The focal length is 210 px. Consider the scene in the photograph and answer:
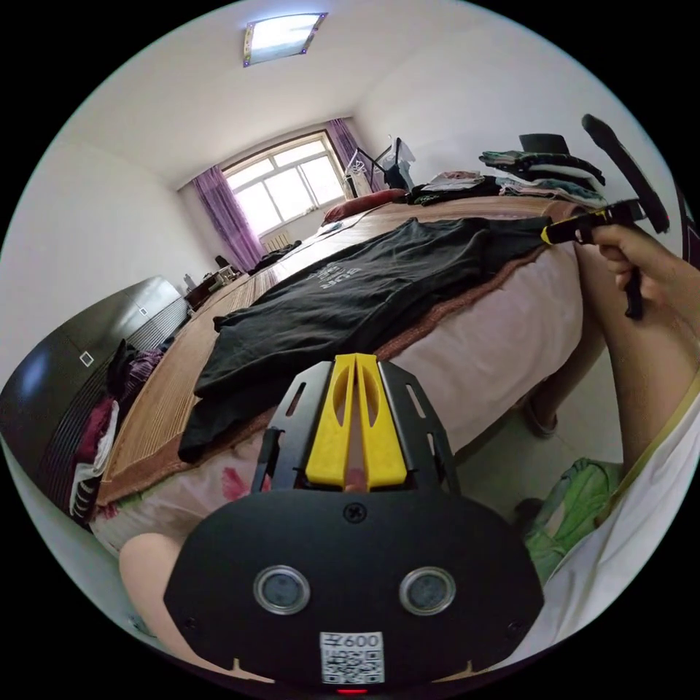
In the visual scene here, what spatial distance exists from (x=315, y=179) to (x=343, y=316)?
8.635 metres

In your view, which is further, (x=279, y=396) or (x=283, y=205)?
(x=283, y=205)

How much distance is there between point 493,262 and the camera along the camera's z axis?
16.60 inches

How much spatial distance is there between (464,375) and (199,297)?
5.062m

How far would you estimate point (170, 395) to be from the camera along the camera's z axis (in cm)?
65.1

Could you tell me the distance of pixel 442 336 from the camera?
0.370 metres

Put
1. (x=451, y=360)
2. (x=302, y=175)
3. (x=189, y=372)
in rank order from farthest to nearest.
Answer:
1. (x=302, y=175)
2. (x=189, y=372)
3. (x=451, y=360)

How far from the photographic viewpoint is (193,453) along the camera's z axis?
1.070 ft

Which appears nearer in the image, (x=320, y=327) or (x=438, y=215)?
(x=320, y=327)

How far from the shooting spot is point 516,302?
37.2 cm

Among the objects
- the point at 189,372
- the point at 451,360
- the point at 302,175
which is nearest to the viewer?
the point at 451,360

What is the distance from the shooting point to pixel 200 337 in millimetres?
1121

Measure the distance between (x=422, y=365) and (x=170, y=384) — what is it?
3.581ft

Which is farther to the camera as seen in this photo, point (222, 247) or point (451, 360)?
point (222, 247)

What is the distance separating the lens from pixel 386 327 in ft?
1.327

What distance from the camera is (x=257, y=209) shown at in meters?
5.784

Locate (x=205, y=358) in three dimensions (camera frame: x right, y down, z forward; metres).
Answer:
(-0.656, 0.001, 0.770)

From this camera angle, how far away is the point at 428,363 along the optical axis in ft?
1.174

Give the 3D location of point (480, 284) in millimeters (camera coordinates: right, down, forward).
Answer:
(289, -170, 404)

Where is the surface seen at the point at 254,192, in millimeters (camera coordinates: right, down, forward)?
(-3555, -5892, 5404)

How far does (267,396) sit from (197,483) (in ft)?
0.854

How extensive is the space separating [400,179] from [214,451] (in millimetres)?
6524

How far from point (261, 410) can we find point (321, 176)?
8.917 meters
